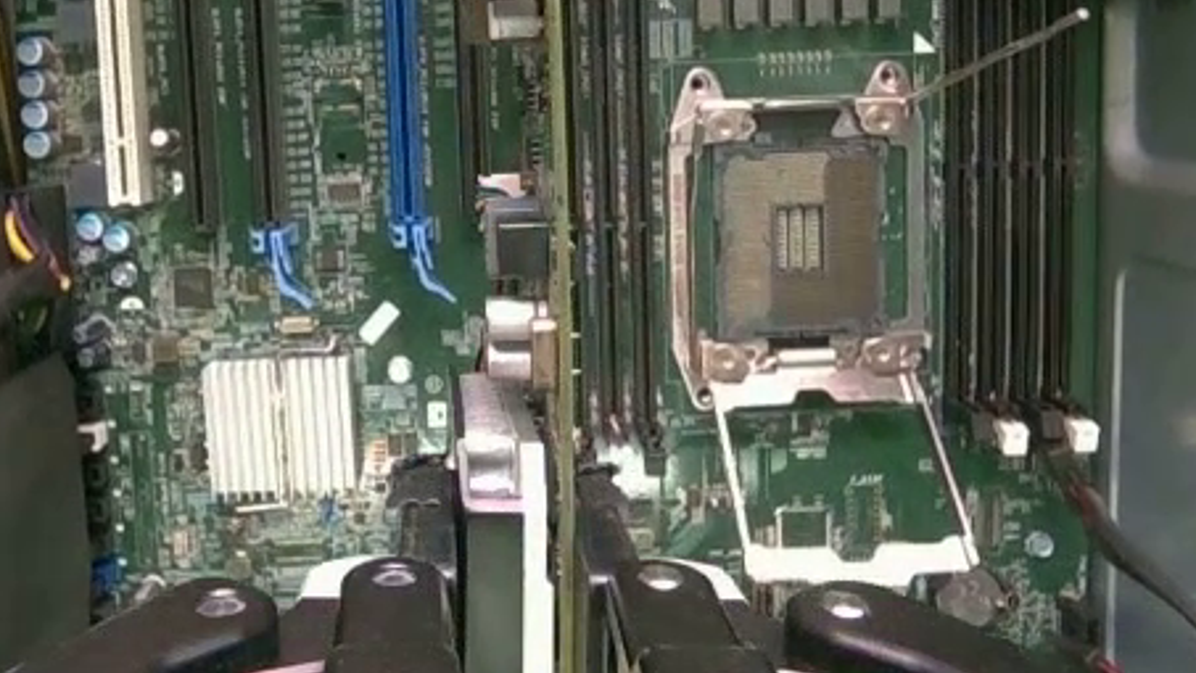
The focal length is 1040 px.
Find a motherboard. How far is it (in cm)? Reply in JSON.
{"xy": [286, 133], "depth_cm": 31.0}
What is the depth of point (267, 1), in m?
0.301
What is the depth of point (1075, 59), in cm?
30.3
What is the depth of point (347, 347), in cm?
31.5
